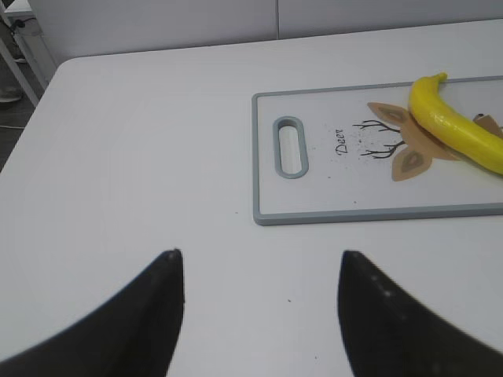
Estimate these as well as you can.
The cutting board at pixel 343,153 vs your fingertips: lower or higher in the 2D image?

higher

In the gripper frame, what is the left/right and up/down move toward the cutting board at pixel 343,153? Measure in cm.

right by 10.5 cm, down by 6.6 cm

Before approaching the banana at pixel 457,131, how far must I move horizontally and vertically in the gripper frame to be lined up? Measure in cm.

right by 22.7 cm, down by 3.4 cm

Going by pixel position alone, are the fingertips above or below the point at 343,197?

below

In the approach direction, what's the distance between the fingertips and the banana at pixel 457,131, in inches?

about 13.1 in

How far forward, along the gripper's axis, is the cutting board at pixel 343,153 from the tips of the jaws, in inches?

about 13.9 in

